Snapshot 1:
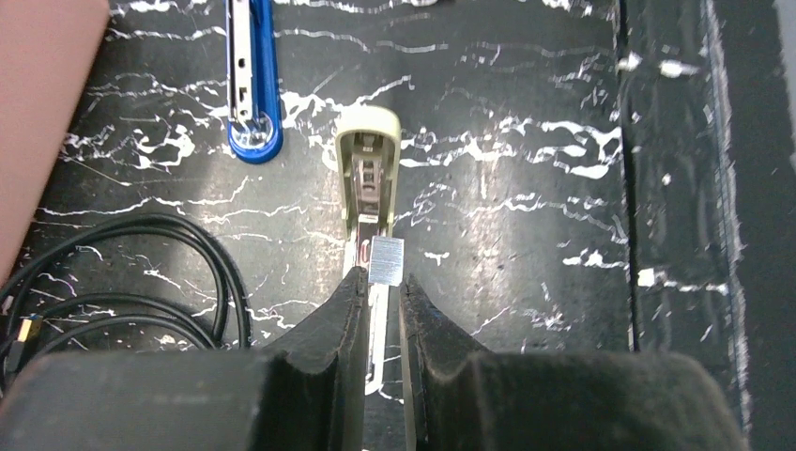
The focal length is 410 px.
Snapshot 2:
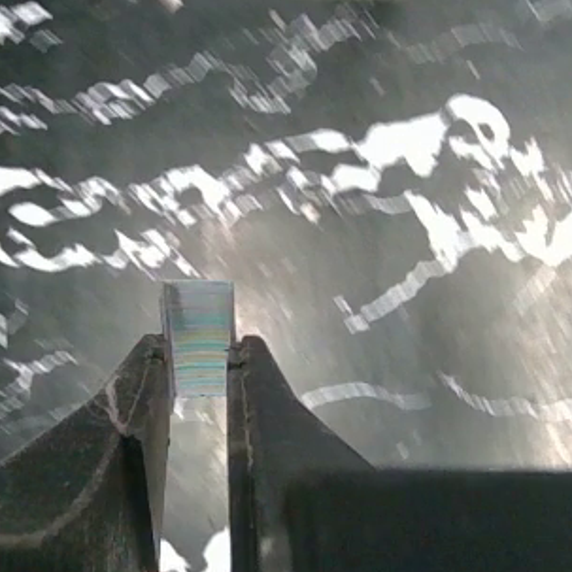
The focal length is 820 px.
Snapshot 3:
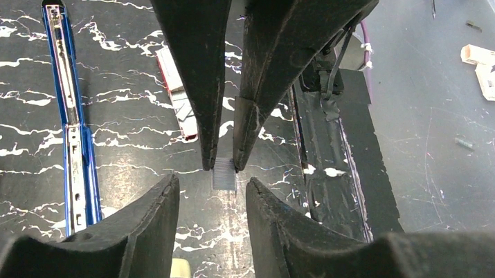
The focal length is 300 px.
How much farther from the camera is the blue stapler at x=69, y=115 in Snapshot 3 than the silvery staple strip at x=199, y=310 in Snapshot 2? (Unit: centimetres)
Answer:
20 cm.
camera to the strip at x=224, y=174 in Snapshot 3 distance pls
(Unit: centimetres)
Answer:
Roughly 16 cm.
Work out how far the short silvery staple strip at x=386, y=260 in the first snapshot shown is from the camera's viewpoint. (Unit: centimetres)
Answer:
Roughly 15 cm.
